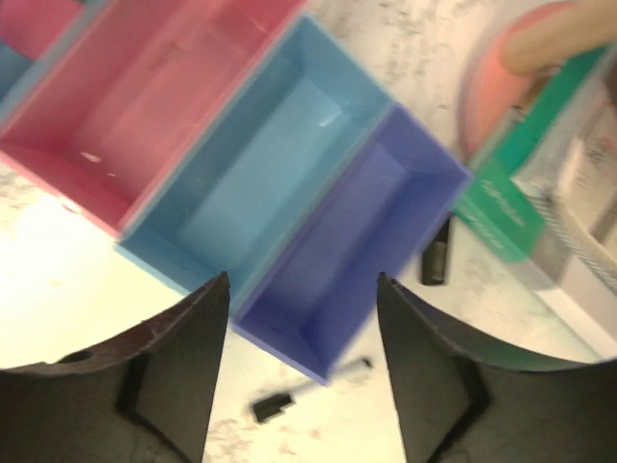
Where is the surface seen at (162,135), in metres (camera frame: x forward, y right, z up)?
(0.263, -0.101, 0.068)

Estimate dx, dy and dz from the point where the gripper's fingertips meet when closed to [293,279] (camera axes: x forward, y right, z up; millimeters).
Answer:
(148, -9, -16)

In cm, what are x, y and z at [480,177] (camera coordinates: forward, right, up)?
(27.6, 12.8, 4.1)

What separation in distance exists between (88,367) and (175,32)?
0.256 metres

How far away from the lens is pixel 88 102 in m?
0.235

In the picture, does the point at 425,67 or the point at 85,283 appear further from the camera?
the point at 425,67

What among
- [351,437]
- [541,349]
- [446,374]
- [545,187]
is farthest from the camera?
[541,349]

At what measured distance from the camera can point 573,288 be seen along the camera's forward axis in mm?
316

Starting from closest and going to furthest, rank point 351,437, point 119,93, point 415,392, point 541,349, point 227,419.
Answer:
1. point 415,392
2. point 119,93
3. point 227,419
4. point 351,437
5. point 541,349

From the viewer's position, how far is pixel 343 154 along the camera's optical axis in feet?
0.769

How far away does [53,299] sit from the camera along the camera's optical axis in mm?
260

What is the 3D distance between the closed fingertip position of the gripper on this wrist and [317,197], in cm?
8.4

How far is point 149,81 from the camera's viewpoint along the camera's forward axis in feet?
0.841

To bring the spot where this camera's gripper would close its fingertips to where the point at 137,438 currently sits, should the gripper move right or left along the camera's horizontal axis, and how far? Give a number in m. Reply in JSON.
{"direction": "left", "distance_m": 0.029}

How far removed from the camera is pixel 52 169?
20.9 cm

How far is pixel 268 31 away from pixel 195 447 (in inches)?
10.41

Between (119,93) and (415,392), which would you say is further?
(119,93)

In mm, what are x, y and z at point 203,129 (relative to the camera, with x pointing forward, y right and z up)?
(202, -55, 55)

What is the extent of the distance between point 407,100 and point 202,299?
25.6 centimetres

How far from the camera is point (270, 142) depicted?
11.04 inches

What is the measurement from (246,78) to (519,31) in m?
0.220

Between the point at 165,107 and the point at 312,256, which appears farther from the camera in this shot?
the point at 312,256

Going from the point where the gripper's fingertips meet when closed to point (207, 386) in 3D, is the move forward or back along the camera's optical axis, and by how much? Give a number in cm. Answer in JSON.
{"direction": "back", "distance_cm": 3.2}

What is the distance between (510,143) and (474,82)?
0.191 feet

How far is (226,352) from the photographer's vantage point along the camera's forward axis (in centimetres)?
29.4

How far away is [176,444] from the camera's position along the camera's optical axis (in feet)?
0.291

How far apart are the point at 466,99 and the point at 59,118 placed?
0.290m
